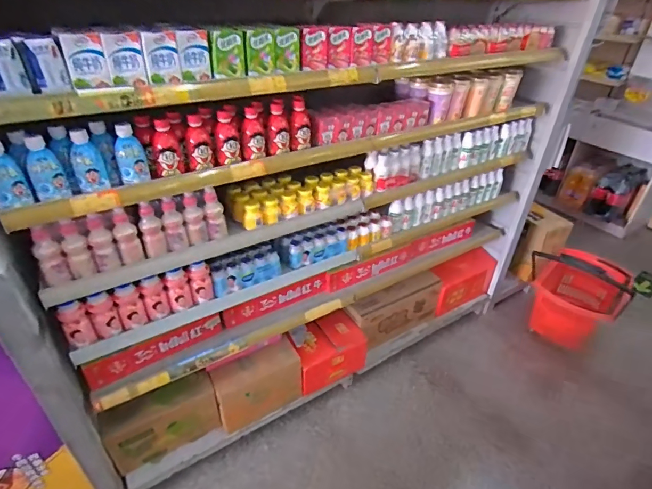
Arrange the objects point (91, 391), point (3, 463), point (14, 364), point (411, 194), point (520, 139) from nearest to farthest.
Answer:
point (14, 364)
point (3, 463)
point (91, 391)
point (411, 194)
point (520, 139)

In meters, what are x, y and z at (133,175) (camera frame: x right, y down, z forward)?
(-0.414, -0.148, 0.843)

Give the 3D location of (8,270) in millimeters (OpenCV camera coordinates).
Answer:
(-633, 53, 783)

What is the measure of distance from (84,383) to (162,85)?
31.86 inches

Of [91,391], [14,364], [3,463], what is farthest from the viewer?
[91,391]

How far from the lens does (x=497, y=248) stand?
1920 mm

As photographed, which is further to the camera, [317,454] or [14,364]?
[317,454]

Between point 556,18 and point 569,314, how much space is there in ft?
4.135

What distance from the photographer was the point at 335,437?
154.0 cm

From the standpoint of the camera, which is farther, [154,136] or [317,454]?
[317,454]

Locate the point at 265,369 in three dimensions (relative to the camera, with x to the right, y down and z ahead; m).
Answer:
(-0.212, 0.439, 1.380)

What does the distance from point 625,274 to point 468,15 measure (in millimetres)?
1478

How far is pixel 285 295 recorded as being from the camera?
4.534 feet

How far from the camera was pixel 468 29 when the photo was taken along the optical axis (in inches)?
47.62

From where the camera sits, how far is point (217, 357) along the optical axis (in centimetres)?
124.9

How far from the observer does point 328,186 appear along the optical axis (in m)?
1.196

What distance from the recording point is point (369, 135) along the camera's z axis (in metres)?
1.167

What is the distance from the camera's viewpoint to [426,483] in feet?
4.613

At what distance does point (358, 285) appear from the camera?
153.1 cm

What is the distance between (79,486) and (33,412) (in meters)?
0.348

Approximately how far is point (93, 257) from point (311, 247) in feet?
1.995

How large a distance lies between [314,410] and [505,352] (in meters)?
1.120

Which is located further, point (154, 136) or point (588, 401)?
point (588, 401)
